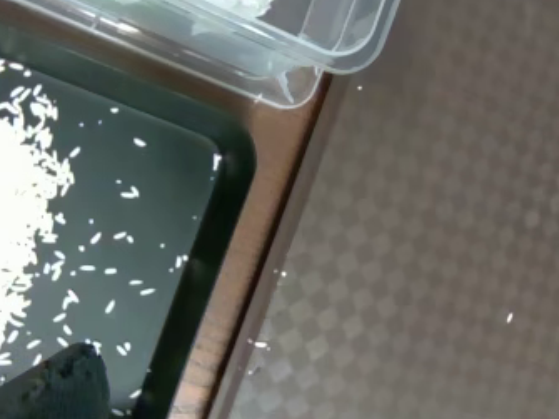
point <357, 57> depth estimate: 21.5 cm
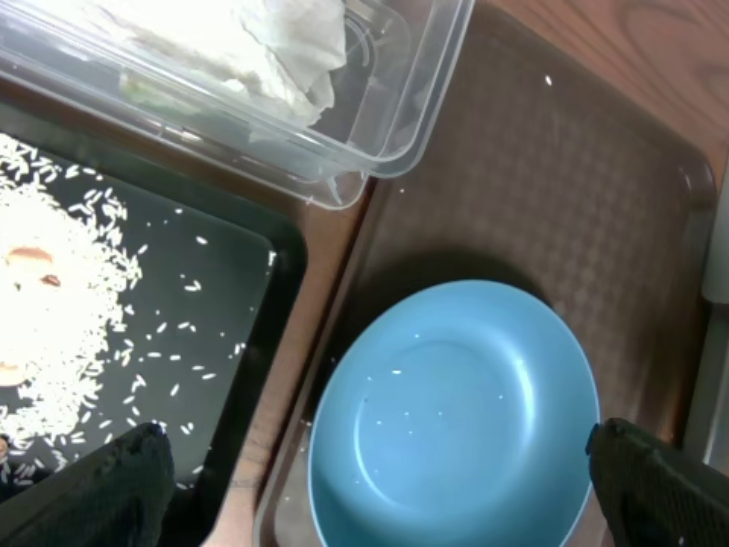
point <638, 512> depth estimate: 7.9 cm
